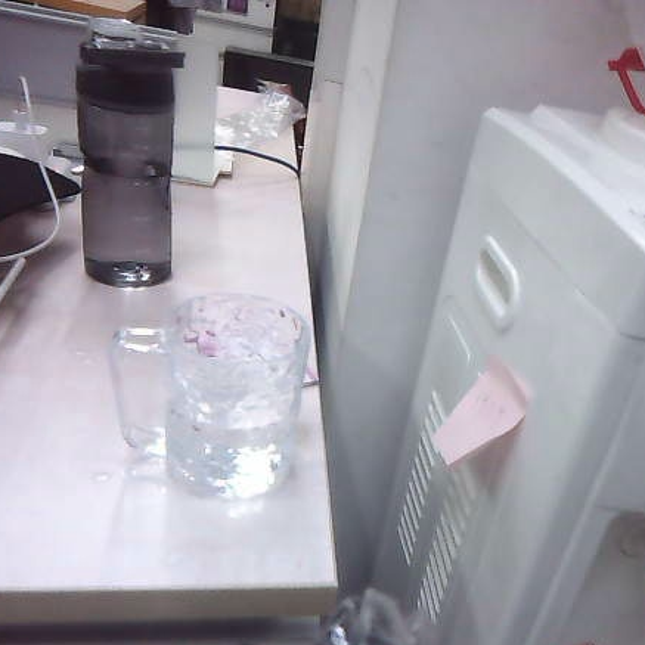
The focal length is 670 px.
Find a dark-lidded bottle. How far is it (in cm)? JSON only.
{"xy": [129, 164], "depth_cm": 53.3}
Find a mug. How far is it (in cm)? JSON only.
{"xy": [233, 393], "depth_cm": 36.0}
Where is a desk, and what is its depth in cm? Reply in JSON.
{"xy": [114, 548], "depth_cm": 34.9}
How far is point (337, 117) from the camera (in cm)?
83.6
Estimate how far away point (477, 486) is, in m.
0.469
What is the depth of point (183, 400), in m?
0.363
